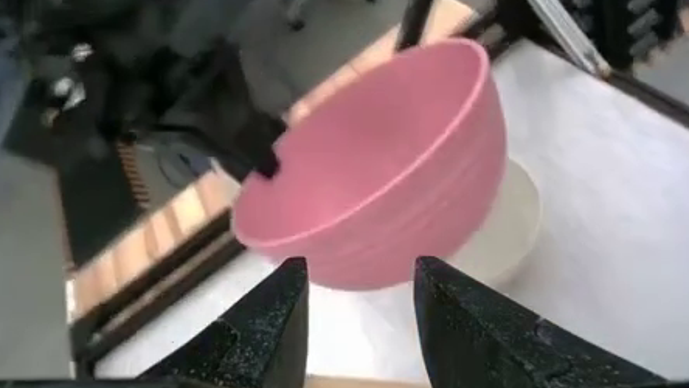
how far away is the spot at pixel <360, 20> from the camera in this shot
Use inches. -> 92.0 inches
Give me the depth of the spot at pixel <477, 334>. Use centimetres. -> 7.4 centimetres
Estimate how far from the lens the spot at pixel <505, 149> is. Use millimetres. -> 240 millimetres
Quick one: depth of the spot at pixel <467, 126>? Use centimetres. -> 20.7 centimetres
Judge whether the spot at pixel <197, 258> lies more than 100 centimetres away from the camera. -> nope
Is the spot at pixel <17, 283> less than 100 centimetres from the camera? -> nope
